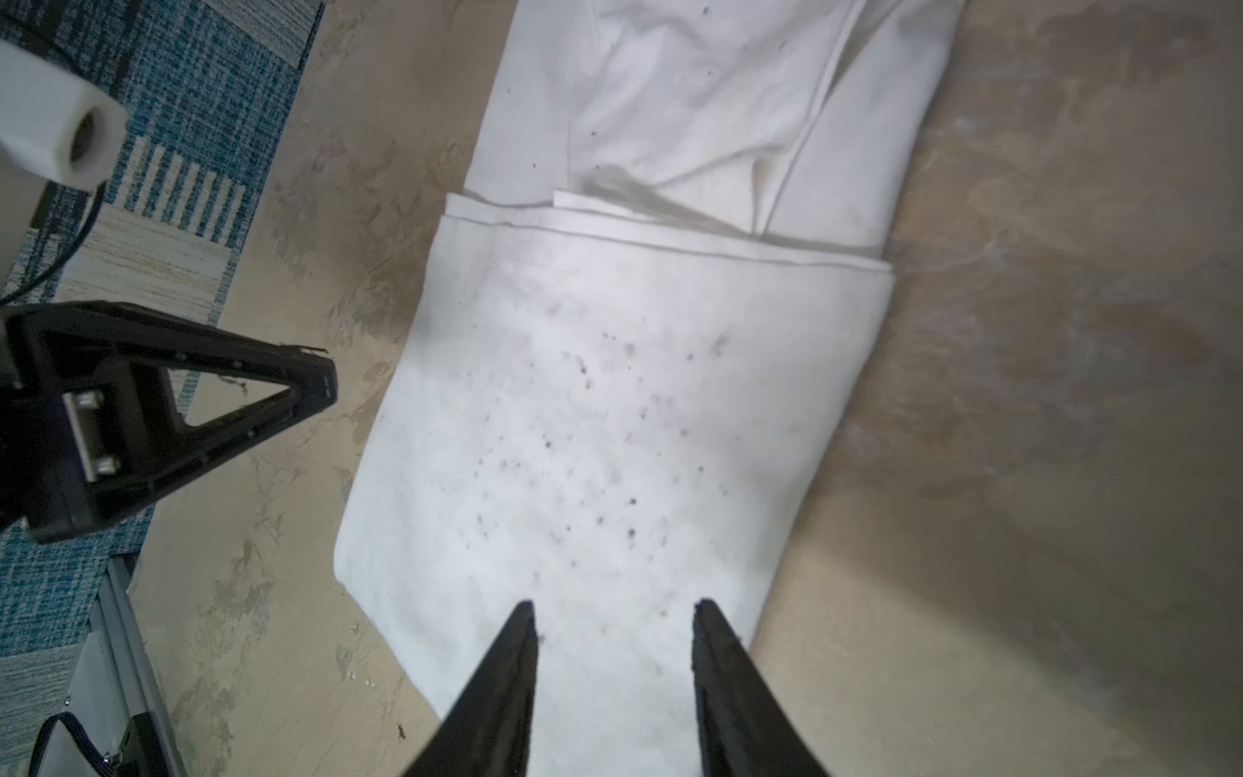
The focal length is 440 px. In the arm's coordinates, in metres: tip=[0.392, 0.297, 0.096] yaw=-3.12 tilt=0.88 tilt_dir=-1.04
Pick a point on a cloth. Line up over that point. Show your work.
Cloth: pixel (641, 344)
Spot straight below the gripper: (714, 586)
Error right in the picture ~ -0.023 m
Error up in the picture ~ 0.088 m
Picture right, in the arm's axes = (cos(yaw), sin(yaw)) = (cos(-3.12), sin(-3.12)) = (-1.000, -0.022)
Picture up, in the arm's axes = (-sin(yaw), cos(yaw)) = (0.022, -1.000)
Move = error right * picture right + error up * picture up = -0.023 * (-1.000, -0.022) + 0.088 * (0.022, -1.000) = (0.025, -0.087) m
Target = tip + move = (0.392, 0.297) + (0.025, -0.087) = (0.417, 0.210) m
Distance to move = sqrt(0.025**2 + (-0.087)**2) = 0.091 m
Already lined up (within 0.02 m)? 0.091 >= 0.02, so no
